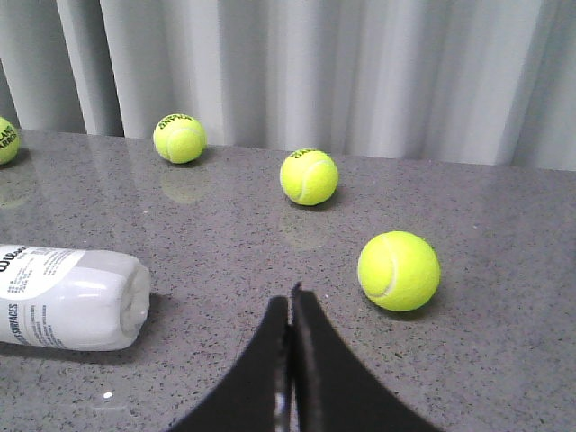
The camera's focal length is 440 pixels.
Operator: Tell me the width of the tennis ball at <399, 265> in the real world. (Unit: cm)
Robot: About 6.6 cm.
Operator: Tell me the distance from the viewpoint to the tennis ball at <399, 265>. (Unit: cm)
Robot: Its depth is about 35.3 cm.
